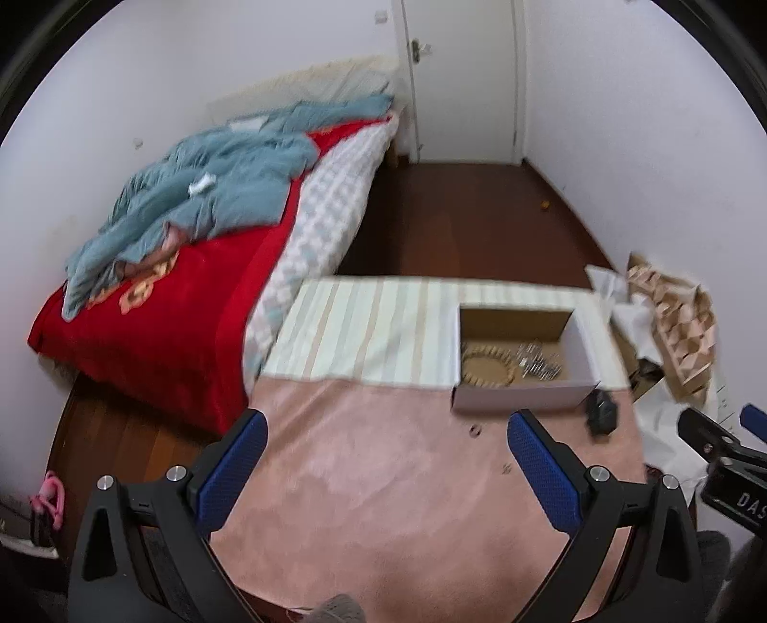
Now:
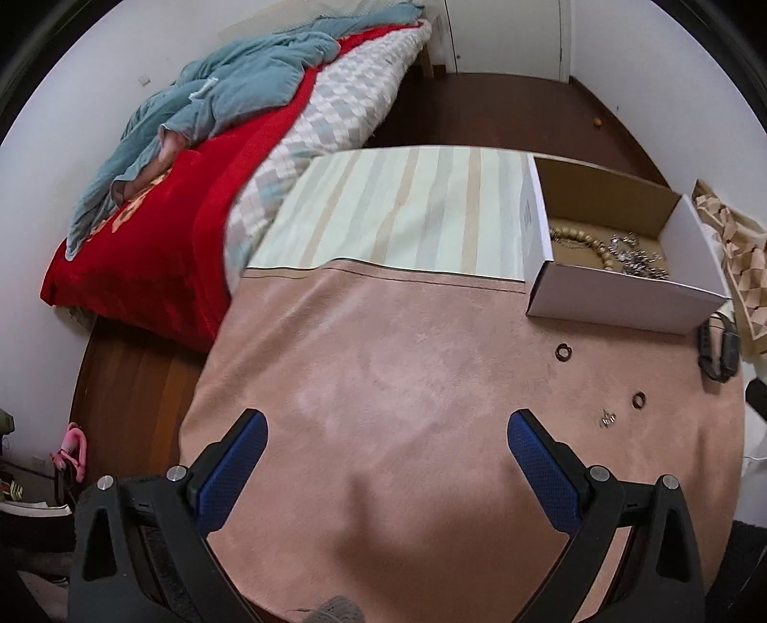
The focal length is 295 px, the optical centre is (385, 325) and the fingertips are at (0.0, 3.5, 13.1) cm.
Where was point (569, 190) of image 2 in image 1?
[485, 321]
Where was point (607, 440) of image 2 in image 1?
[507, 483]
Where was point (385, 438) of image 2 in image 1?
[367, 487]
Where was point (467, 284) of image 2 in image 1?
[414, 391]
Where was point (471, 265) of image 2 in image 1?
[417, 378]
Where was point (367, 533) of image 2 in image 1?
[358, 548]
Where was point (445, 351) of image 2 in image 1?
[401, 434]
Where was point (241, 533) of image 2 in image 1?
[272, 555]
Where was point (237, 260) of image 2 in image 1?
[252, 368]
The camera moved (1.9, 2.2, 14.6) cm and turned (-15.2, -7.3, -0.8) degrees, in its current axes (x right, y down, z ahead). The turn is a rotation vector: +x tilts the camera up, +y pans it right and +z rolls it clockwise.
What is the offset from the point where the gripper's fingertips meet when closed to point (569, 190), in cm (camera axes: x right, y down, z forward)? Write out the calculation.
Same point in image 1: (485, 321)
Lens distortion: too large to triangulate
Depth ≈ 21.0 cm
Right of the camera ≈ 16.8 cm
Down from the camera ≈ -12.4 cm
Offset = (right, down, depth) − fingertips = (16.8, -12.4, 21.0) − (0.0, 3.5, 13.1) = (16.8, -15.9, 7.9) cm
Would closing now pinch that exact spot? no
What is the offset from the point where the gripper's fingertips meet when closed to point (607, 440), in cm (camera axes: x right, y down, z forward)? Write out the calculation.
Same point in image 1: (507, 483)
Lens distortion: too large to triangulate
Depth ≈ 15.6 cm
Right of the camera ≈ 16.0 cm
Down from the camera ≈ 8.3 cm
Offset = (right, down, depth) − fingertips = (16.0, 8.3, 15.6) − (0.0, 3.5, 13.1) = (16.0, 4.8, 2.5) cm
Would closing now pinch that exact spot? no
